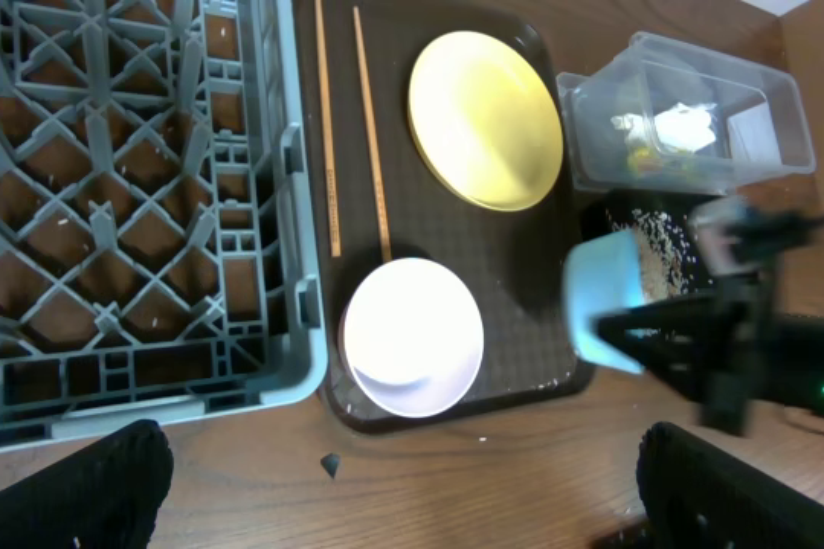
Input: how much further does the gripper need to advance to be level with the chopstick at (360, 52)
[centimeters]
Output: 42.1 centimeters
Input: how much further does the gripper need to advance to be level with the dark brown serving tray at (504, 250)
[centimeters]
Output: 38.0 centimeters
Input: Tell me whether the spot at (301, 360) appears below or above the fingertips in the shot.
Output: Above
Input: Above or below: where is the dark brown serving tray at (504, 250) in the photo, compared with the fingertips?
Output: Above
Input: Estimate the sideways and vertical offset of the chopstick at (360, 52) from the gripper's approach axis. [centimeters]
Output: Left 3.3 centimeters, up 5.6 centimeters
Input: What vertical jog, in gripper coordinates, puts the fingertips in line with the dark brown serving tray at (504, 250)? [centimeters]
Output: Down 12.2 centimeters
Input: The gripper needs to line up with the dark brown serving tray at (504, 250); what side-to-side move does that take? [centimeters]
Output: Right 10.6 centimeters
